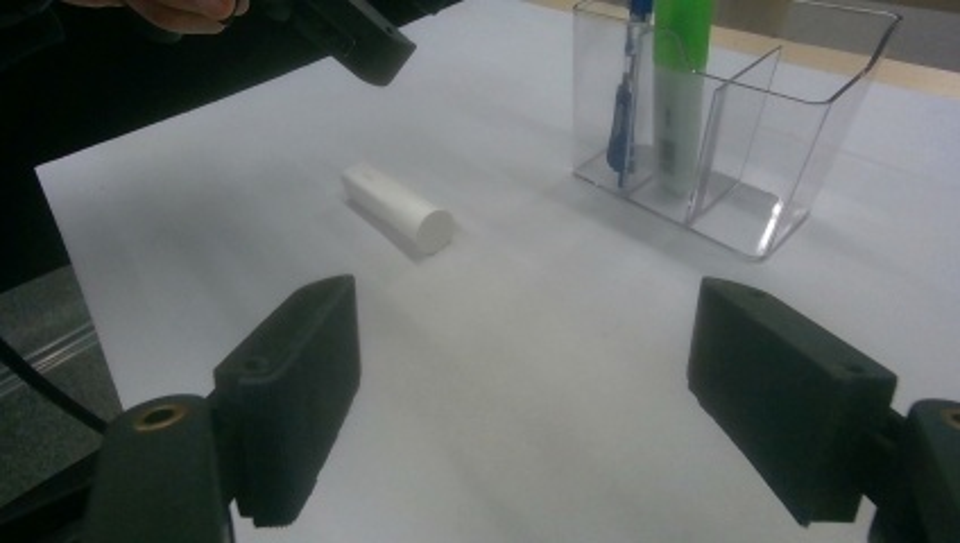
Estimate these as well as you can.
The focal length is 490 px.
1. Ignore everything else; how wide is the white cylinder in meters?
0.022
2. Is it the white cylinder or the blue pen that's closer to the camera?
blue pen
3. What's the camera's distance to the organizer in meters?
0.228
